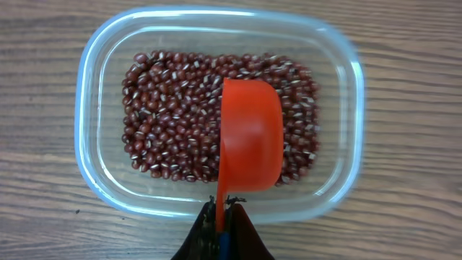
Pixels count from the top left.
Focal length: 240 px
Horizontally, the orange scoop near [253, 141] is offset from the gripper to the right.
Horizontally, the bowl near [214, 31] is offset from the gripper to the left.
The bowl near [214, 31] lies ahead of the gripper tips, along the gripper axis, by 0.14 metres.
The distance from the camera to the orange scoop near [253, 141] is 0.10 metres.
